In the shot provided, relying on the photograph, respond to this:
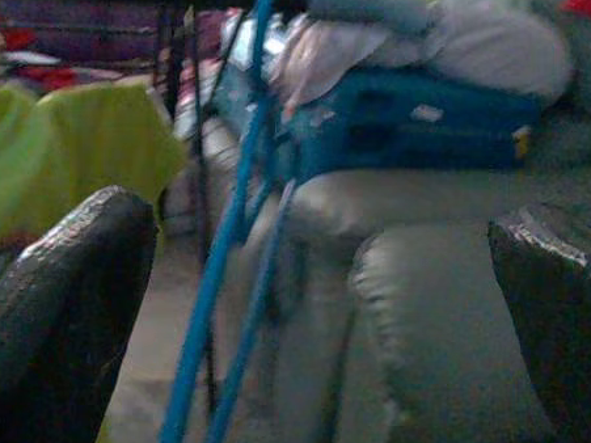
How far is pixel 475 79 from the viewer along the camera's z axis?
2.758 ft

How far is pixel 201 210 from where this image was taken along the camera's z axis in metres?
0.85

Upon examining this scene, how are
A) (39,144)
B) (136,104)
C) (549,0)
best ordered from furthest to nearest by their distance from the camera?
(549,0) → (136,104) → (39,144)

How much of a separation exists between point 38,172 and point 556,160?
0.91 meters

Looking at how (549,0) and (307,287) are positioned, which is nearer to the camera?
(307,287)

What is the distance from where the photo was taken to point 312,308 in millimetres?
755

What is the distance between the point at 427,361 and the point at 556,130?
0.64 m

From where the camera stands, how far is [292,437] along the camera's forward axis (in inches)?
33.37

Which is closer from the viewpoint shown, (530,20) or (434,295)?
(434,295)

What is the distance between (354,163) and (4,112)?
2.030 ft

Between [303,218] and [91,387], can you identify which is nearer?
[91,387]

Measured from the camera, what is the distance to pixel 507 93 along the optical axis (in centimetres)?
87.0

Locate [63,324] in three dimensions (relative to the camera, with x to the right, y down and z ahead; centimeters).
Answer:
(-2.9, 1.3, 6.5)

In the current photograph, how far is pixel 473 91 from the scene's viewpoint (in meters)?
0.84

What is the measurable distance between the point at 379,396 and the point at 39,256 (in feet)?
1.59

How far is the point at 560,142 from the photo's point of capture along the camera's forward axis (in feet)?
3.08

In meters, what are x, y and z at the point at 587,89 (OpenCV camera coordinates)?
(0.515, -0.232, 0.928)

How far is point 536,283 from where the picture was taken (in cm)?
8.5

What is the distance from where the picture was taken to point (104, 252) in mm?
78

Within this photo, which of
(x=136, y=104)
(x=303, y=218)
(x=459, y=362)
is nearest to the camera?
(x=136, y=104)

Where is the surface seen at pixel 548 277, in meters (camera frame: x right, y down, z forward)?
(0.038, 0.008, 0.081)

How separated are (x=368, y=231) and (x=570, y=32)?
621 millimetres

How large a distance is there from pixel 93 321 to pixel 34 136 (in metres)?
0.19
